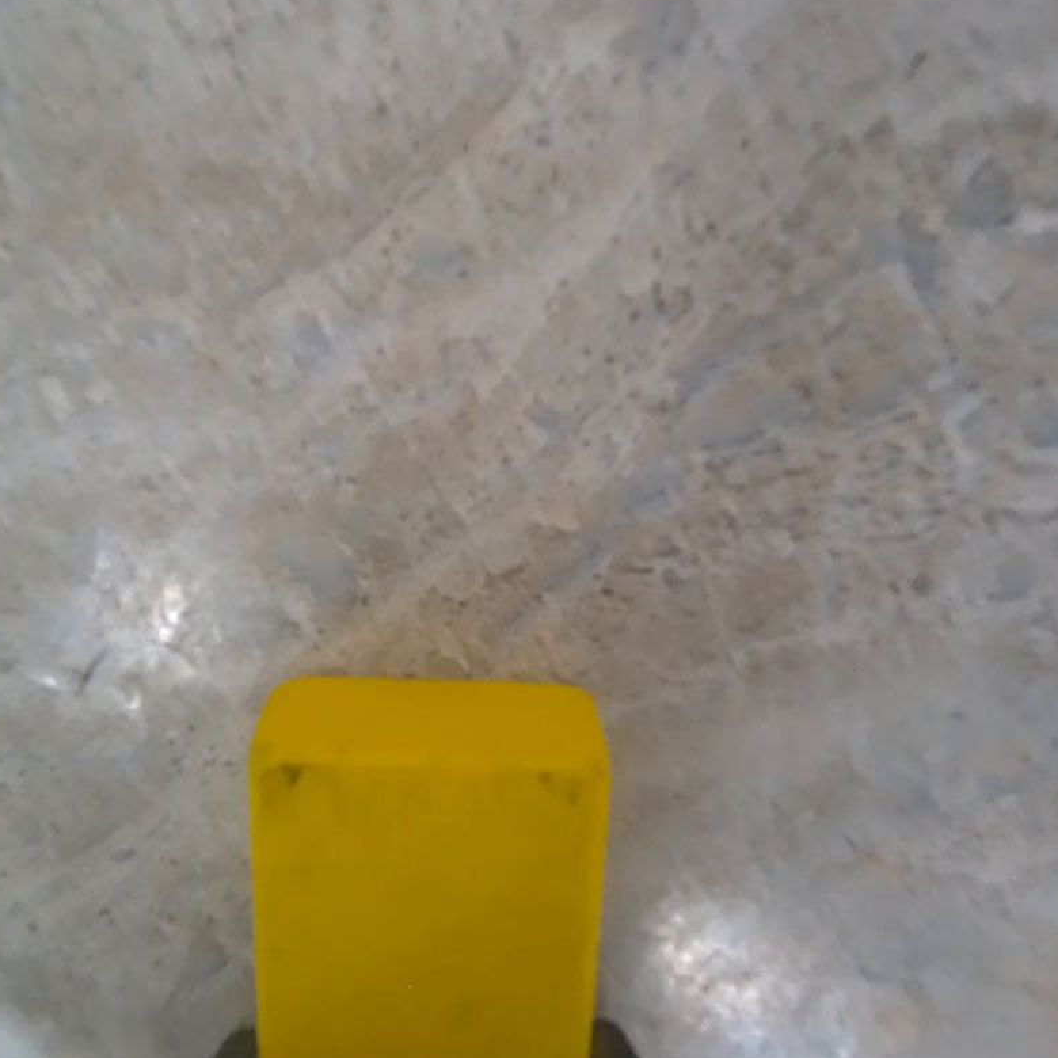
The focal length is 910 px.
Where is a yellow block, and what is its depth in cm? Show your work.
Position in the image: (368, 978)
Endpoints: (257, 996), (594, 996)
Span in pixels = 594 − 257 = 337 px
Real span ≈ 2.8 cm
Distance = focal length × real span / span in pixels = 910 × 2.8 / 337 = 7.6 cm
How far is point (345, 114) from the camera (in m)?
0.072
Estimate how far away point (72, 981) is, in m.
0.094
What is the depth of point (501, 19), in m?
0.069
